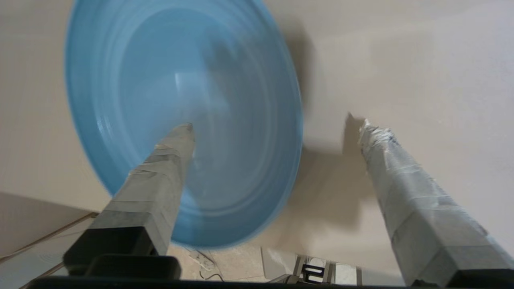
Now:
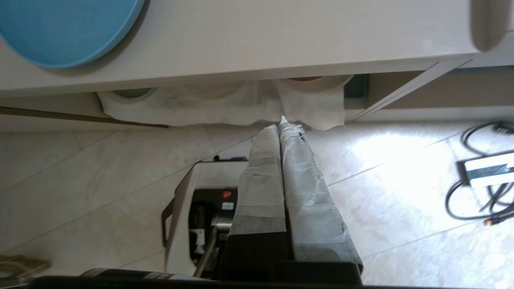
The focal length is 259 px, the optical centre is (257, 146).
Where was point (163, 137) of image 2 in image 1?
hidden
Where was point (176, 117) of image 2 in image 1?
hidden
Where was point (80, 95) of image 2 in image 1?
hidden
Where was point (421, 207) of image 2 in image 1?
out of view
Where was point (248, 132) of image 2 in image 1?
hidden
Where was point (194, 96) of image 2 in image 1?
hidden
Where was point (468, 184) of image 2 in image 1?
out of view
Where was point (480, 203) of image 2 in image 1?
out of view
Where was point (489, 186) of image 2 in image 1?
out of view
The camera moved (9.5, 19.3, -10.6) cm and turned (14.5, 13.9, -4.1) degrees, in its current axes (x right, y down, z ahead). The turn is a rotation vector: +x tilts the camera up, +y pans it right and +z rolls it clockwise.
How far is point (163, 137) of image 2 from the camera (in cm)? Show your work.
Same point in image 1: hidden, so can't triangulate
Depth ≈ 128.3 cm
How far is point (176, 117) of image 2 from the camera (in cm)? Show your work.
Same point in image 1: hidden, so can't triangulate
Depth ≈ 78.0 cm
